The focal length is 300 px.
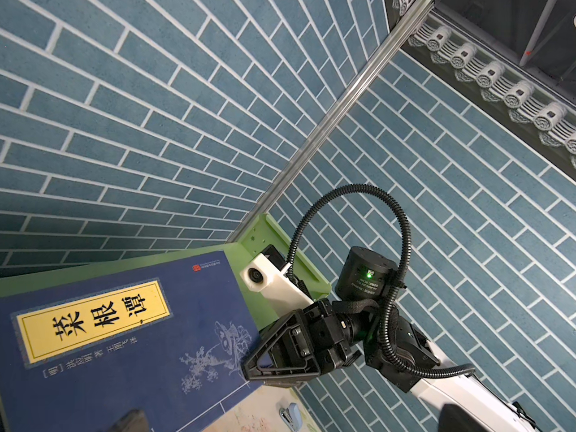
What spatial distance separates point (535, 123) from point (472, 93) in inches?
5.92

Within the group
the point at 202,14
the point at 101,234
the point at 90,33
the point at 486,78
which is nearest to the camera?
the point at 90,33

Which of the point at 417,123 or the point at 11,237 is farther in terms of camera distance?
the point at 417,123

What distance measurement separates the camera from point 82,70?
0.429 metres

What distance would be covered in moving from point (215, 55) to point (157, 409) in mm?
513

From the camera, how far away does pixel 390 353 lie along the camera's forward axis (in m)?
0.311

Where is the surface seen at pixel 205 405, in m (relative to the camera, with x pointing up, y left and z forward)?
(-0.137, 0.064, 0.223)

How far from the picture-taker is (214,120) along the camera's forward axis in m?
0.639

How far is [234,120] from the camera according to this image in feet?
2.204

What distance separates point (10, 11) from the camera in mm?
352

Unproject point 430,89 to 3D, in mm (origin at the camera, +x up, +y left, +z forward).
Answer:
(296, -365, 798)

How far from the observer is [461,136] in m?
0.756

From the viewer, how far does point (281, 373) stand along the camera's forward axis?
10.58 inches

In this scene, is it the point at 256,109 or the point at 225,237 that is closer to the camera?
the point at 256,109

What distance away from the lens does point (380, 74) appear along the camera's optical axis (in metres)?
0.861

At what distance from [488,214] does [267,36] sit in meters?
0.614

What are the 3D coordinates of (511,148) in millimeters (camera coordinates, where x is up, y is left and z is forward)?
(142, -515, 706)

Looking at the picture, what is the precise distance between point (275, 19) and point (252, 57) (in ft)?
0.235

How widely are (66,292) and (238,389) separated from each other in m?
0.146

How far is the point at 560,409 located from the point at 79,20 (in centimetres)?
108.4

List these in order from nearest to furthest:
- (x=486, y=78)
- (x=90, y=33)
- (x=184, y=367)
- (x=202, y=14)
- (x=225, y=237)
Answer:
(x=184, y=367) → (x=90, y=33) → (x=202, y=14) → (x=486, y=78) → (x=225, y=237)

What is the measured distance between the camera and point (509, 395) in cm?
66.6

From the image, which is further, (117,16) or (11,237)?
(11,237)
